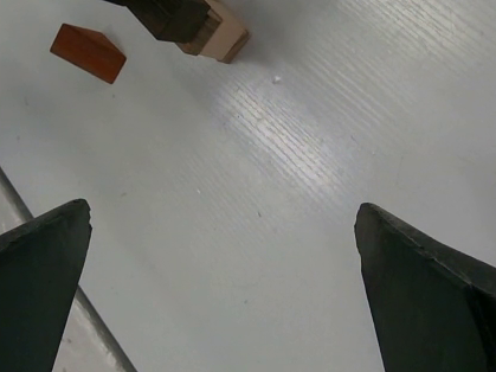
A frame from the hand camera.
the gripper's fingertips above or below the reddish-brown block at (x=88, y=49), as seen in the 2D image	below
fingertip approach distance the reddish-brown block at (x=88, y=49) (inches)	9.4
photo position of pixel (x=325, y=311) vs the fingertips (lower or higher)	lower
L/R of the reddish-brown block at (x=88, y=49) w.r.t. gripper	left
